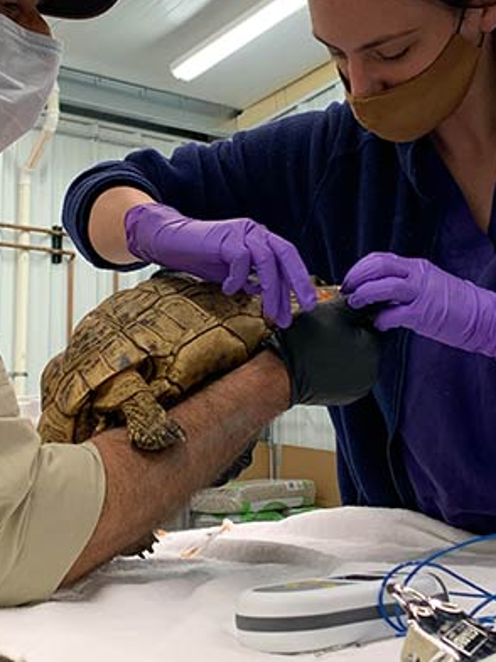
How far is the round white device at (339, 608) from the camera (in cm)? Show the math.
Edge pixels: (234, 622), (446, 598)
Actual span ≈ 17.9 cm
Span in pixels = sqrt((446 - 234)^2 + (622 - 598)^2) = 213 px
Focal length ≈ 910 px
Distance from the camera = focal length * actual span / span in pixels = 910 * 17.9 / 213 = 76.5 cm
